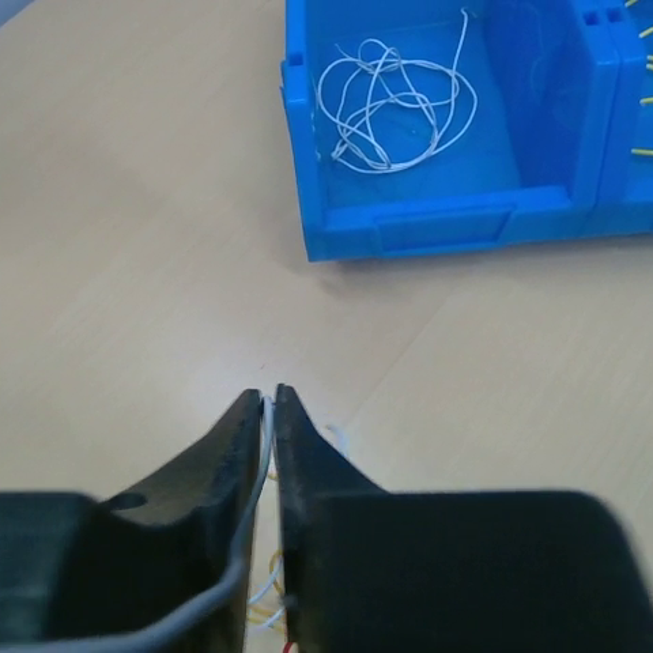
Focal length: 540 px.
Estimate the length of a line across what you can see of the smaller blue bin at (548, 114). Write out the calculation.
Physical size ≈ 15.1 cm
Opposite edges: (290, 130), (607, 130)
Apparent size = 607 − 290 = 317 px
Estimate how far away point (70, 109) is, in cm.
44.9
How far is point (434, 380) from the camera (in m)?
0.30
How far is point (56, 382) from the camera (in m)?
0.34
